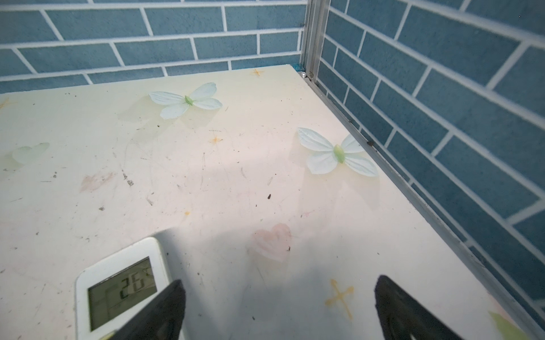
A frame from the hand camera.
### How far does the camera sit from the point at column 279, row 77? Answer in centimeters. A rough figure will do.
37 cm

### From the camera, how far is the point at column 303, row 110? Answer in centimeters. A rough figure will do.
31 cm

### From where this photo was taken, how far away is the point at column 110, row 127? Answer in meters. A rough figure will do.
0.26 m

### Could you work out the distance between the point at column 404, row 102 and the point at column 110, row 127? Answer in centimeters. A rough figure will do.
40 cm

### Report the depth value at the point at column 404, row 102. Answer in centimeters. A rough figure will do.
27 cm

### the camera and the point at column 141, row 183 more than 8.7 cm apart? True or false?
true

